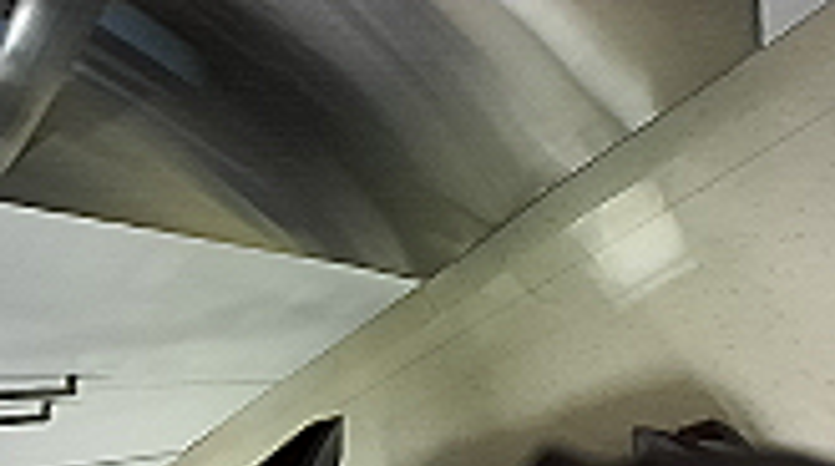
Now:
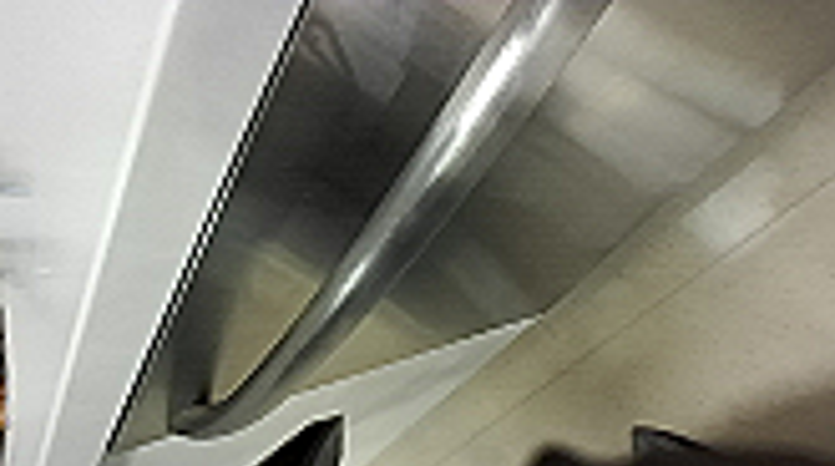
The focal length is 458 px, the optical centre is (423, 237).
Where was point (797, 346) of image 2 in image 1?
[637, 346]
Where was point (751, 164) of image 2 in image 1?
[633, 173]
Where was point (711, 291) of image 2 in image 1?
[576, 284]
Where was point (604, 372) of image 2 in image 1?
[469, 352]
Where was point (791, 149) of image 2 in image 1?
[668, 164]
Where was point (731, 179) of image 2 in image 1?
[614, 184]
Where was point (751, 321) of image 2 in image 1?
[604, 317]
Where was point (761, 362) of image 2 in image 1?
[605, 357]
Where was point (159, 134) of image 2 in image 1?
out of view
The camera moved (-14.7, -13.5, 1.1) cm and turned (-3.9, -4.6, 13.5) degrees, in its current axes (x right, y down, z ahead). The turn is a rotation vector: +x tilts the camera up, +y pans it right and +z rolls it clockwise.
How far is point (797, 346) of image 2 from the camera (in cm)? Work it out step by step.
Same point in image 1: (637, 346)
Lens distortion: small
Without the rotation = (637, 346) rotated by (3.9, 4.6, -13.5) degrees = (698, 259)
Disparity in x = 698 - 797 = -99 px
Pixels from centre = 698 - 423 = 275 px
Depth = (focal length * move right - pixels from centre * move ahead) / disparity = (458 * (-14.7) - 275 * 1.1) / (-99) = (-6732.6 - 302.5) / (-99) = -7035.1 / (-99) = 71.1 cm
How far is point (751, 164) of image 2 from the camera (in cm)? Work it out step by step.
Same point in image 1: (633, 173)
Lens distortion: small
Without the rotation = (633, 173) rotated by (3.9, 4.6, -13.5) degrees = (657, 83)
Disparity in x = 657 - 751 = -94 px
Pixels from centre = 657 - 423 = 234 px
Depth = (focal length * move right - pixels from centre * move ahead) / disparity = (458 * (-14.7) - 234 * 1.1) / (-94) = (-6732.6 - 257.4) / (-94) = -6990 / (-94) = 74.4 cm
